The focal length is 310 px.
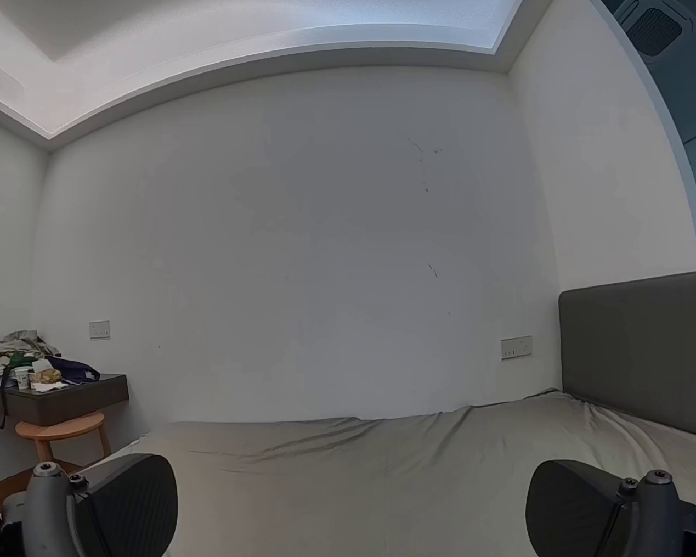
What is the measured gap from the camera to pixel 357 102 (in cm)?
151.7

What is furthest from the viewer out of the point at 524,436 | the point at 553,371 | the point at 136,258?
the point at 136,258

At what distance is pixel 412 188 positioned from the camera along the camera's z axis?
1.444 m

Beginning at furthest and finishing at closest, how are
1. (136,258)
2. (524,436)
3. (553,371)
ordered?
(136,258), (553,371), (524,436)

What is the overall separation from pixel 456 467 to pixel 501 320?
803 millimetres

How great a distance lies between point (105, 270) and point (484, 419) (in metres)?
2.070

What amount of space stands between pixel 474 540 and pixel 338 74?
6.683 ft

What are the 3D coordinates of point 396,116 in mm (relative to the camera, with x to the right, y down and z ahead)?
(247, -856, 1501)

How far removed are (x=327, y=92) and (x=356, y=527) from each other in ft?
6.100

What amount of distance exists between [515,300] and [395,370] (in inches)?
26.36

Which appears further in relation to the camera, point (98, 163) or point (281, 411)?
point (98, 163)

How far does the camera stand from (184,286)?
4.630 feet

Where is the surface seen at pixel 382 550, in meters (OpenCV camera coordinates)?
(0.065, 0.529, 0.453)

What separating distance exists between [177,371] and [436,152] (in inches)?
66.81

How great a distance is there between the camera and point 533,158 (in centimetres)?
145.5

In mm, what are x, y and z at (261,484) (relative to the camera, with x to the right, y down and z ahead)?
(-256, 590, 748)

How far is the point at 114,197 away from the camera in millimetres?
1494

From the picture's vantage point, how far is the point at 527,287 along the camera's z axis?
1366 millimetres

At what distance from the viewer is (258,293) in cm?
139.7

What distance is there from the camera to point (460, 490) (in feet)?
2.095

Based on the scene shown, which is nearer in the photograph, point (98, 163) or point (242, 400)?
point (242, 400)

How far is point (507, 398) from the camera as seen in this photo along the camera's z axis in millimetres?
1302

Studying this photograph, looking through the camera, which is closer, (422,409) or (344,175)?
(422,409)
